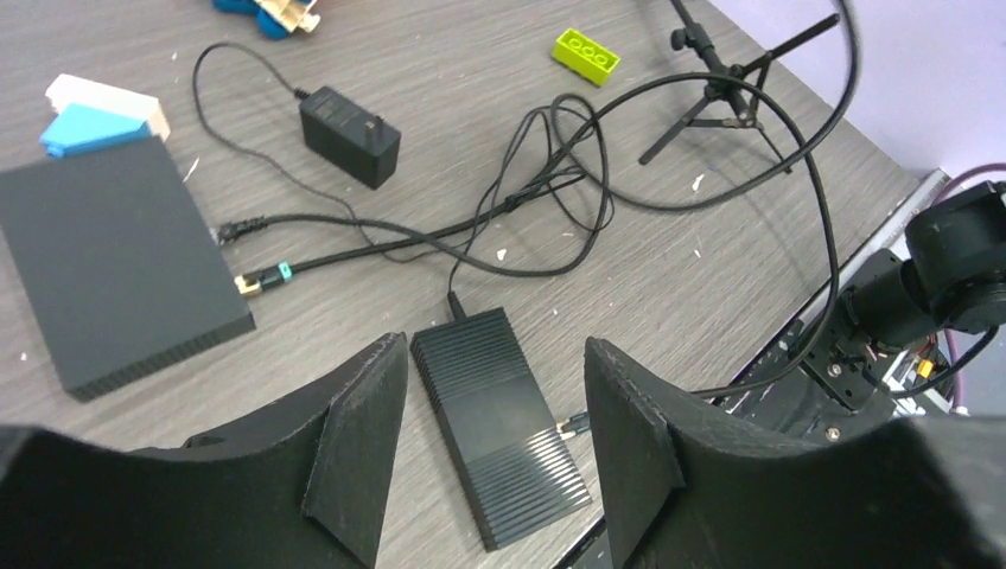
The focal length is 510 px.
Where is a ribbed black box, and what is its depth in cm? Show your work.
Location: (522, 480)
Edges: (457, 321), (540, 528)
Size in the image = sqrt((540 - 457)**2 + (528 - 321)**2) = 223 px
Actual size ~ 13.7 cm
Distance = focal length * actual size / size in the image = 510 * 13.7 / 223 = 31.3 cm
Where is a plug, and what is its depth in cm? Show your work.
Location: (346, 133)
Edges: (300, 104), (395, 165)
Size in the image = sqrt((395 - 300)**2 + (165 - 104)**2) = 113 px
Actual size ~ 8.0 cm
Distance = focal length * actual size / size in the image = 510 * 8.0 / 113 = 36.1 cm
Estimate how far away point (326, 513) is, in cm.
8.2
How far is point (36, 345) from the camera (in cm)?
29.8
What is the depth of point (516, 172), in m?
0.454
